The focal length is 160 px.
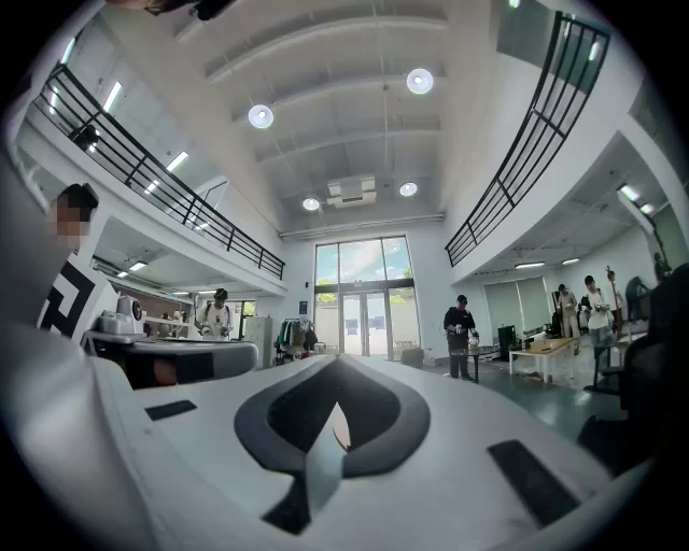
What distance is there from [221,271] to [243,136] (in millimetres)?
3422

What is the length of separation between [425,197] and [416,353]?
5.060 m

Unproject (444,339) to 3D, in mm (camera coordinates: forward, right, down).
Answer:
(3824, 2832, 1816)

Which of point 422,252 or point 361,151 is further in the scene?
point 422,252

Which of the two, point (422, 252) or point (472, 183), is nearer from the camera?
point (472, 183)

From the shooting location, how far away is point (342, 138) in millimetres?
3251

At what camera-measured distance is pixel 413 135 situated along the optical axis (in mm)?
3156

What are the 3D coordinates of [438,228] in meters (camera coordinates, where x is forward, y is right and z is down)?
(4.805, 3.252, -1.478)

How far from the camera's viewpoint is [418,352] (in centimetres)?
375.0

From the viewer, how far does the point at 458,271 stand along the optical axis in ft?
12.358

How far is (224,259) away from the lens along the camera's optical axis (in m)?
2.976

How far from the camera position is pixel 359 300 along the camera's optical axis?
4977 mm

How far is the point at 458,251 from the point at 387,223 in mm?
2291

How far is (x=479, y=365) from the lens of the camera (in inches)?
115.84

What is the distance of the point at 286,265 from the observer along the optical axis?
18.171 ft

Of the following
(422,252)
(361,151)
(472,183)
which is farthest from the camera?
(422,252)

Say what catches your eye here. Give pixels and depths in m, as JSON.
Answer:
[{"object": "standing person", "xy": [460, 339], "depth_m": 2.302}]

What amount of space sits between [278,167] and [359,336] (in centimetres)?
549.5
